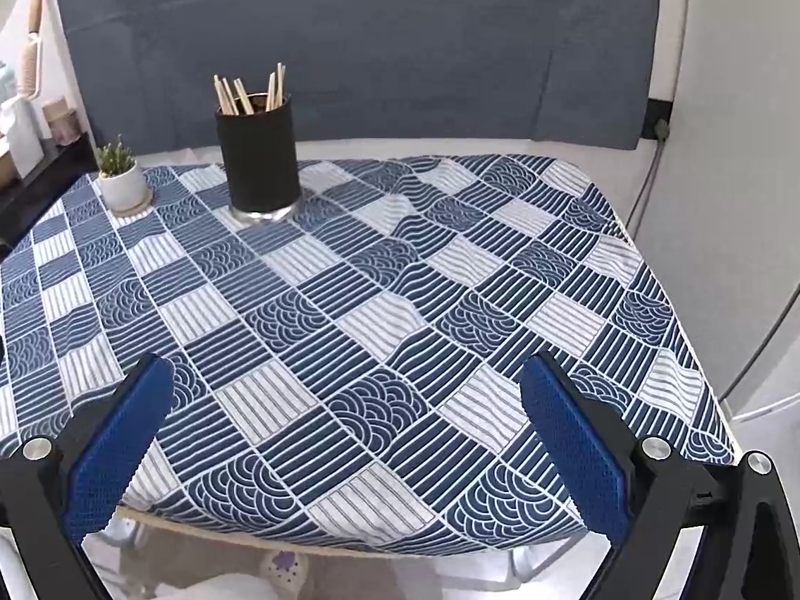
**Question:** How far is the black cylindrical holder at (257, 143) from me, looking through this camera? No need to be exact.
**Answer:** ~55cm

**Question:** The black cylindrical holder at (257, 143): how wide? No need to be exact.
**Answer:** ~10cm

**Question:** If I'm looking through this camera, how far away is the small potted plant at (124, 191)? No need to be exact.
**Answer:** ~64cm

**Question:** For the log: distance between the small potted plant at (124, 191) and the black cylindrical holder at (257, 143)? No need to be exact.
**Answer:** ~26cm

